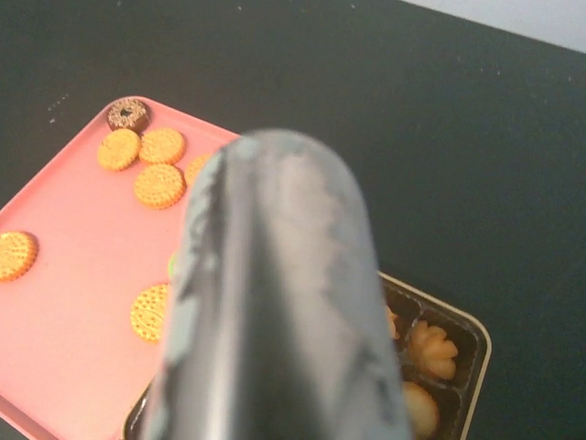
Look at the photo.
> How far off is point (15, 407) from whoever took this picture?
278 mm or so.
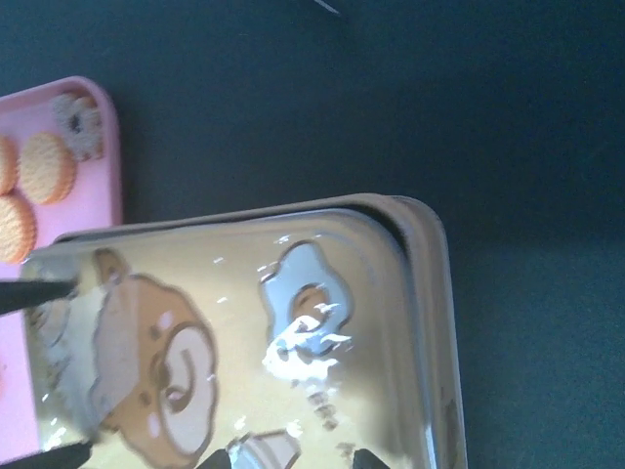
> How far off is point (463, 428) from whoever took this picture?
173 mm or so.
